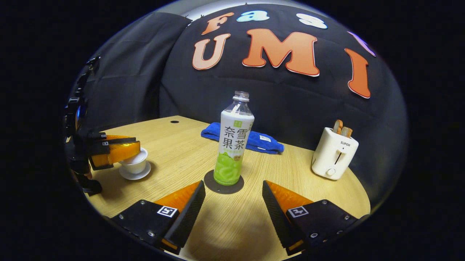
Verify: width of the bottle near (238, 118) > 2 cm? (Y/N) Y.
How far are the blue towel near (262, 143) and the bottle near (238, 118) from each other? It's about 30 cm.
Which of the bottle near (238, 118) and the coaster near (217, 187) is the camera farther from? It would be the coaster.
